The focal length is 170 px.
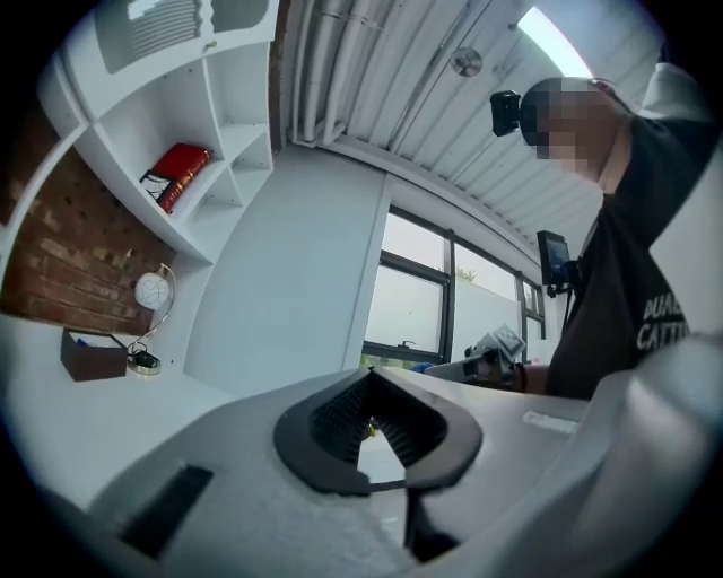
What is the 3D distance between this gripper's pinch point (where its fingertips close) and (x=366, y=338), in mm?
1344

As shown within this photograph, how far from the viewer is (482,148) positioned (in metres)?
1.18

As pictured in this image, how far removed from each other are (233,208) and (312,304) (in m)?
0.70

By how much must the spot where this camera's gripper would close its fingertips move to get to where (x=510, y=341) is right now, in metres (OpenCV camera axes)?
(0.239, 0.038, 0.124)

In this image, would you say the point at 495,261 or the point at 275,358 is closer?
the point at 275,358

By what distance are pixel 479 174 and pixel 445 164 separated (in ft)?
1.32

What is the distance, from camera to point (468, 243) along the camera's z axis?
7.262 ft

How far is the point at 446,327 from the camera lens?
5.348 feet

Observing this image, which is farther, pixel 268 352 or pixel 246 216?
pixel 246 216

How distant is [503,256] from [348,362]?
286.4 centimetres

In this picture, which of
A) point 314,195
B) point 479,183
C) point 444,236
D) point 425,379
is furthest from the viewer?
point 444,236

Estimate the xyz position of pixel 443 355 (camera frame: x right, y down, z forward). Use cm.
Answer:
(78.1, 67.1, 155.9)

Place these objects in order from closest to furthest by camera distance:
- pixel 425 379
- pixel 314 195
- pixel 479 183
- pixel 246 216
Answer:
1. pixel 425 379
2. pixel 246 216
3. pixel 314 195
4. pixel 479 183

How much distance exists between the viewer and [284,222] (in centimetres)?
112.0

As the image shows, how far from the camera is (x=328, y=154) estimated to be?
1.44m

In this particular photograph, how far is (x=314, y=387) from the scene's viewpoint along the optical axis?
0.08 m

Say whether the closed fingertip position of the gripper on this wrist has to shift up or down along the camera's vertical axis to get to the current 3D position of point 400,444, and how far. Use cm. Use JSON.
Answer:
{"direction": "down", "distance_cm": 3.8}

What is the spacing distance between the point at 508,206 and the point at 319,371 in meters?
2.75

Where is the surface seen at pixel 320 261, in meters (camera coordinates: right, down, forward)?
(-0.302, -0.180, 1.131)

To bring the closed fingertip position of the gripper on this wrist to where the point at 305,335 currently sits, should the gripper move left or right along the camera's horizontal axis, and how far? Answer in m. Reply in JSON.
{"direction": "left", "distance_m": 0.364}

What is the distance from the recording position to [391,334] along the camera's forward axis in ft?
4.86

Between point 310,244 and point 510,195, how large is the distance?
92.18 inches

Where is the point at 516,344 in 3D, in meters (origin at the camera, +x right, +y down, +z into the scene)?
(0.259, 0.098, 0.229)

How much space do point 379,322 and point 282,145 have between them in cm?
190.4

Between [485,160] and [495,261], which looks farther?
[495,261]

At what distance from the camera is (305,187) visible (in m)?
1.25

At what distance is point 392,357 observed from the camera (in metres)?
1.43
